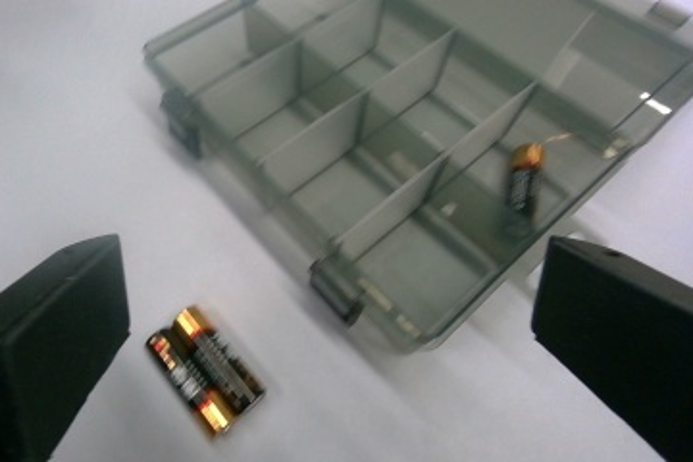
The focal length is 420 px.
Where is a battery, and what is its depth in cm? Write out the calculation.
Position in the image: (228, 372)
Endpoints: (181, 312), (253, 405)
Size in pixels = sqrt((253 - 181)^2 + (405 - 312)^2) = 118 px
Actual size ≈ 4.9 cm
Depth = focal length * actual size / size in pixels = 420 * 4.9 / 118 = 17.4 cm
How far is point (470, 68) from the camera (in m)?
0.22
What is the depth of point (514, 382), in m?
0.17
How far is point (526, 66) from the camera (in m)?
0.25
